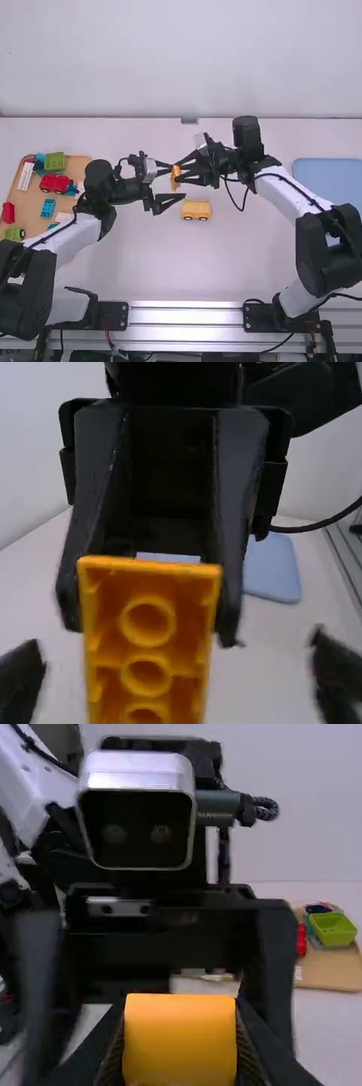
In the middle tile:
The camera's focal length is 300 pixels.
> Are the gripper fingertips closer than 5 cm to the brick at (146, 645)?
Yep.
